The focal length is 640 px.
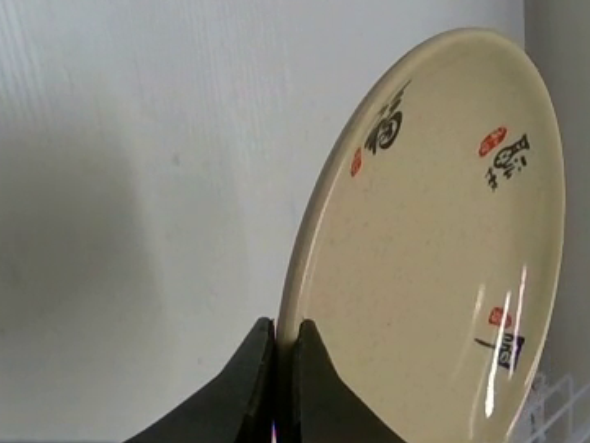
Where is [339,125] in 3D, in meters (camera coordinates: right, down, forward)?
(0.030, -0.064, 0.433)

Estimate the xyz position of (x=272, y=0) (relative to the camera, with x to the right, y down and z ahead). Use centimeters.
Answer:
(-1.3, -12.8, 38.3)

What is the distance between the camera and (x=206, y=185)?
36.3 cm

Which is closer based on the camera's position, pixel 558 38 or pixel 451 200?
pixel 451 200

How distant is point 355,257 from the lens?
6.49 inches

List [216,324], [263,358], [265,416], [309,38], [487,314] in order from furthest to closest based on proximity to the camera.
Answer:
[309,38] > [216,324] > [487,314] > [263,358] > [265,416]

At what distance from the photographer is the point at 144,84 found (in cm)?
33.1

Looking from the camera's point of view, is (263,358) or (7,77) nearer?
(263,358)

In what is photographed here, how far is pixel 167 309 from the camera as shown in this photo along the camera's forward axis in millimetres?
352

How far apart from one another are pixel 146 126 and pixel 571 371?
544mm

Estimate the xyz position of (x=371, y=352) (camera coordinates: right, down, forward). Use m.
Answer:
(0.022, 0.037, 0.177)

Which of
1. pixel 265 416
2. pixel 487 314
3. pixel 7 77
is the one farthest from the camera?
pixel 7 77

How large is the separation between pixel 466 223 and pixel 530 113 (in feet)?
0.128

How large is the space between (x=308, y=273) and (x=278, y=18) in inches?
11.25

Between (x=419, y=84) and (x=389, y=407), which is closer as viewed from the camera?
(x=419, y=84)

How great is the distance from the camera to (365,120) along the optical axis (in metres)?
0.142

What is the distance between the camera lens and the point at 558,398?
683 millimetres

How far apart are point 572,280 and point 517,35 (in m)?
0.250

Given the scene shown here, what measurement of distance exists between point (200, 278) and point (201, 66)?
4.60 inches

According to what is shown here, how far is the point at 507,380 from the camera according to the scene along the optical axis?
22.7 cm

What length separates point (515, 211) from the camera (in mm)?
216

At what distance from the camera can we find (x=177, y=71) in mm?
343
